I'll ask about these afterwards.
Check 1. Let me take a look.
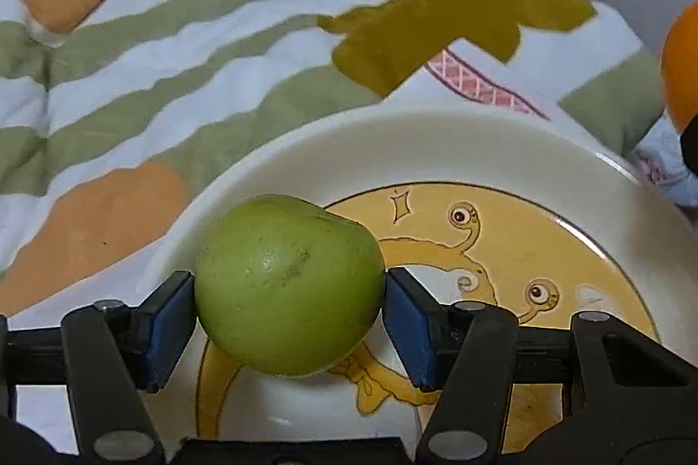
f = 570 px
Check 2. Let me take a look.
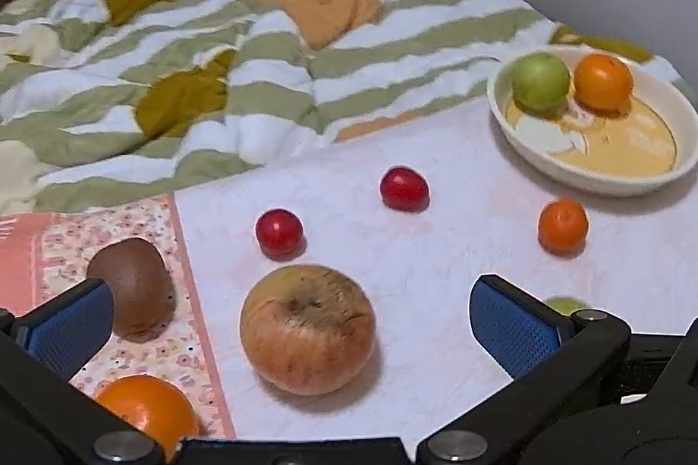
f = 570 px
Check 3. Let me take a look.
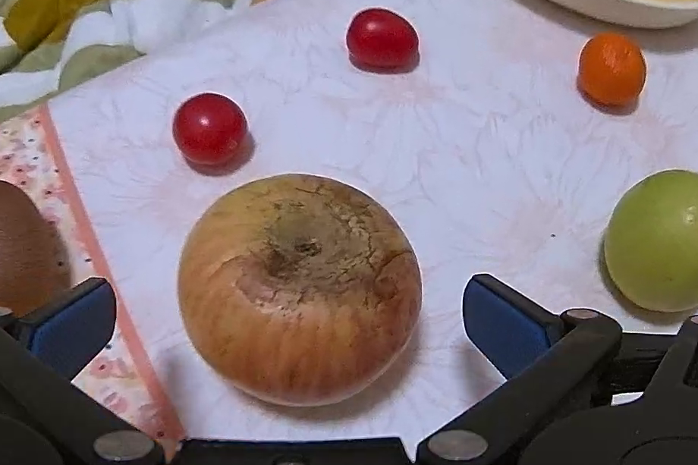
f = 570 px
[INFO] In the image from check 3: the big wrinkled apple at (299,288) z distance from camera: 14 cm
